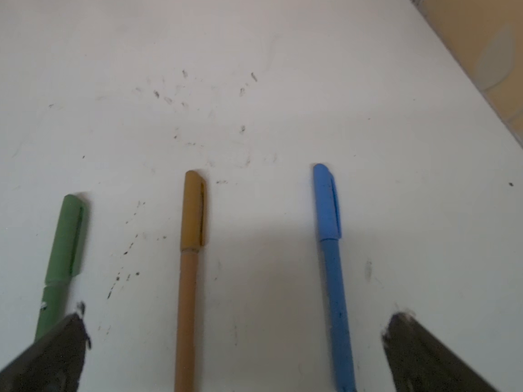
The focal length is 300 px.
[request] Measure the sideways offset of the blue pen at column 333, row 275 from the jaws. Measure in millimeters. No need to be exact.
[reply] 64 right
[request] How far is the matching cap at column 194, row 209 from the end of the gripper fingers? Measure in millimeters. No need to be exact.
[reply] 128
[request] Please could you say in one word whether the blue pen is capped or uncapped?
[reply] Capped
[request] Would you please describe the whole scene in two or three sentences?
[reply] A white, scuffed surface with scattered dark marks fills most of the view, and a tan area shows beyond its edge at the upper right. Three pens lie roughly side by side: green on the left, brownish-orange in the middle and blue on the right. Two blurry dark gripper tips reach in from the bottom corners.
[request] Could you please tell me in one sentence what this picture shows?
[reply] Three pens, one green, one brownish-orange and one blue, lie on a white surface with dark marks, with dark gripper tips visible at the bottom edge.
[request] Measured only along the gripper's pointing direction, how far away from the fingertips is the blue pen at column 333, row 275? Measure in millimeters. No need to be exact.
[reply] 80
